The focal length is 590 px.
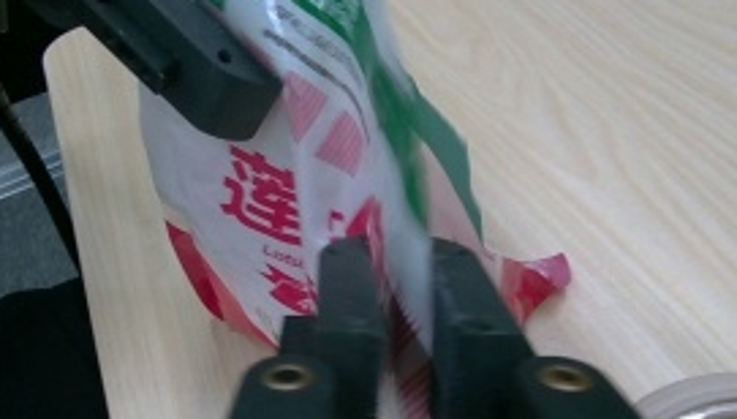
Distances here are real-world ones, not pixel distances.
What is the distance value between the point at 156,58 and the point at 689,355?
210mm

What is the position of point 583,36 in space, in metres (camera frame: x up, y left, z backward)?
(0.096, -0.119, -0.340)

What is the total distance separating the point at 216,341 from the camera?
9.93 inches

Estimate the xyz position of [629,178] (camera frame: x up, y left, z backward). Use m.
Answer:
(0.014, -0.119, -0.277)

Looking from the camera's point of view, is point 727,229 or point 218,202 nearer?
point 218,202

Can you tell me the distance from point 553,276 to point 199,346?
0.153m

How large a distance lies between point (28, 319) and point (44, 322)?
0.014 metres

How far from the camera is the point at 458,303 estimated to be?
3.19 inches

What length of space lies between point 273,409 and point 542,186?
9.40 inches

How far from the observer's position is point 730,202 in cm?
26.1

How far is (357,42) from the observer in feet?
0.317

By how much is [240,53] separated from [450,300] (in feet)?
0.193

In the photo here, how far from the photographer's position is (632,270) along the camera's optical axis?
9.73 inches

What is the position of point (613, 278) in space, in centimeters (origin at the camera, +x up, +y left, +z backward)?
(-2.9, -10.0, -24.6)

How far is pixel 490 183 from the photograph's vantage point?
286 millimetres

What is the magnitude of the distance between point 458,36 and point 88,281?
0.803ft

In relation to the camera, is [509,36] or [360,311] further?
[509,36]

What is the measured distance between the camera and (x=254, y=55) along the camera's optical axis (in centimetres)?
10.7

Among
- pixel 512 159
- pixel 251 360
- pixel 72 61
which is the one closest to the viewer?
pixel 251 360

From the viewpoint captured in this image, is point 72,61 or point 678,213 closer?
point 678,213

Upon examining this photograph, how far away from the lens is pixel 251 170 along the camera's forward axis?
0.407 feet

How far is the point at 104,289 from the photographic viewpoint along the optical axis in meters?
0.277

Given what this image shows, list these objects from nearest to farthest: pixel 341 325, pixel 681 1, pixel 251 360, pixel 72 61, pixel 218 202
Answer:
1. pixel 341 325
2. pixel 218 202
3. pixel 251 360
4. pixel 681 1
5. pixel 72 61
